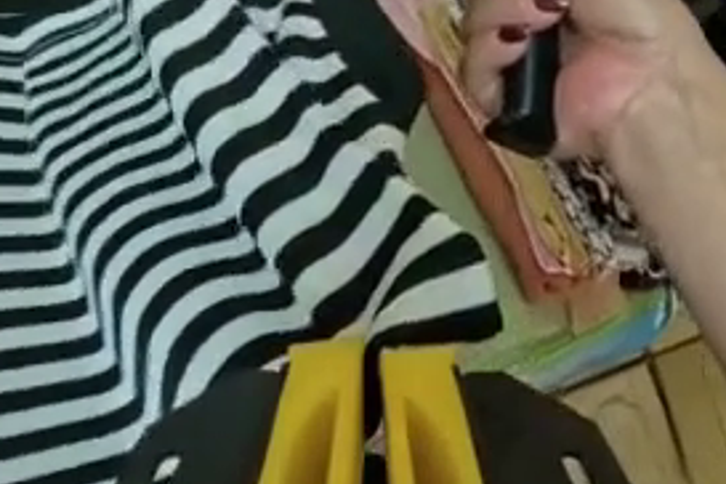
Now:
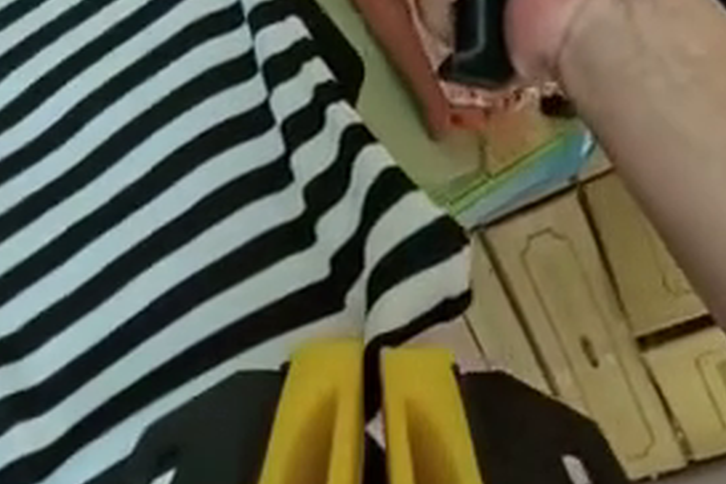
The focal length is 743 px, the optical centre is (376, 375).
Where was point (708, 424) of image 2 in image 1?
out of view
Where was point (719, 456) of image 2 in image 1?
out of view
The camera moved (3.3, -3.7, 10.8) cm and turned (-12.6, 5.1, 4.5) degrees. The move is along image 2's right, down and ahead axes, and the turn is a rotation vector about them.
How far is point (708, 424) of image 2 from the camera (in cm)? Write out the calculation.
In image 1: out of view, so can't triangulate
Depth ≈ 177.6 cm
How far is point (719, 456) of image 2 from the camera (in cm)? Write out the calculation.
In image 1: out of view, so can't triangulate
Depth ≈ 184.0 cm
